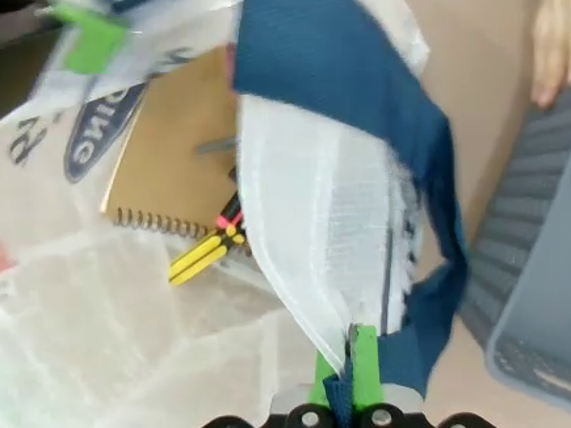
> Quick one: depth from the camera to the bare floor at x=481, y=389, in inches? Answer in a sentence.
By my estimate, the bare floor at x=481, y=389 is 15.5 in from the camera.
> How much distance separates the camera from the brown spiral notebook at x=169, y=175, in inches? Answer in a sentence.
The brown spiral notebook at x=169, y=175 sits 14.4 in from the camera.
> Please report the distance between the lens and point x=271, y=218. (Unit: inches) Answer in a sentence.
By my estimate, point x=271, y=218 is 4.9 in from the camera.
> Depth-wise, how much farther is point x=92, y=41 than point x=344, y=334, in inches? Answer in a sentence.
Along the viewing axis, point x=92, y=41 lies beyond point x=344, y=334 by 1.1 in.
